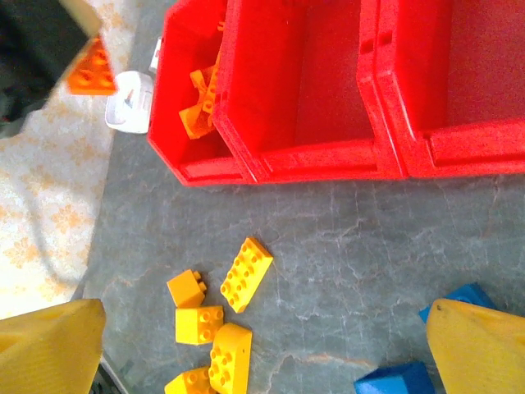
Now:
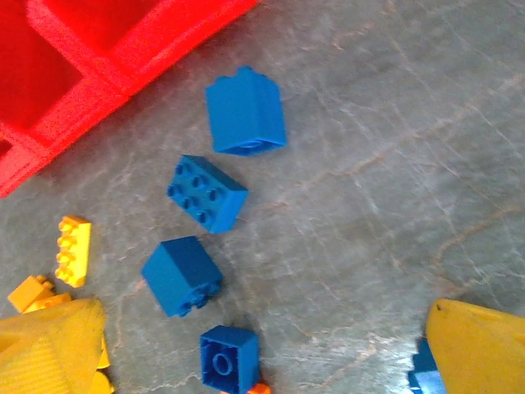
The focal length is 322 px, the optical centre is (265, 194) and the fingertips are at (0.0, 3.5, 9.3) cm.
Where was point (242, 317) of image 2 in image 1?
out of view
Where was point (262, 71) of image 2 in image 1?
out of view
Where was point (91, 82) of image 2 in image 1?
[381, 150]
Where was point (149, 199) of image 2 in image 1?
[367, 281]
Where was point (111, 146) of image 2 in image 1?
[334, 197]
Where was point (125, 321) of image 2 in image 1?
[282, 380]
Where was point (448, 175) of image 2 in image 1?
out of view
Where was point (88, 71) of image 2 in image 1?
[386, 140]
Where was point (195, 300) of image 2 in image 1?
out of view
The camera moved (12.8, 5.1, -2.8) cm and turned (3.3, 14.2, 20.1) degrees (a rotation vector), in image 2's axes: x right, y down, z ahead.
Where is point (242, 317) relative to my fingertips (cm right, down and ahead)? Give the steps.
Match in image 1: out of view, so can't triangulate
Depth by eye ≈ 21.3 cm
Right of the camera = (x - centre x) · depth / focal length = (242 - 265) · 21.3 / 322 = -1.5 cm
Down from the camera = (y - centre y) · depth / focal length = (317 - 194) · 21.3 / 322 = 8.1 cm
From the fingertips = (right, down, depth) - fingertips = (-1.5, 8.1, 21.3) - (0.0, 3.5, 9.3) = (-1.5, 4.6, 12.0) cm
Would the fingertips close on that exact spot? no
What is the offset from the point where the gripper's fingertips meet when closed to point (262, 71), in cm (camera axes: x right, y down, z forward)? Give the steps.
Match in image 1: out of view, so can't triangulate
Depth by eye ≈ 20.1 cm
Right of the camera = (x - centre x) · depth / focal length = (262 - 265) · 20.1 / 322 = -0.2 cm
Down from the camera = (y - centre y) · depth / focal length = (71 - 194) · 20.1 / 322 = -7.7 cm
From the fingertips = (right, down, depth) - fingertips = (-0.2, -7.7, 20.1) - (0.0, 3.5, 9.3) = (-0.2, -11.2, 10.8) cm
Would the fingertips close on that exact spot? no
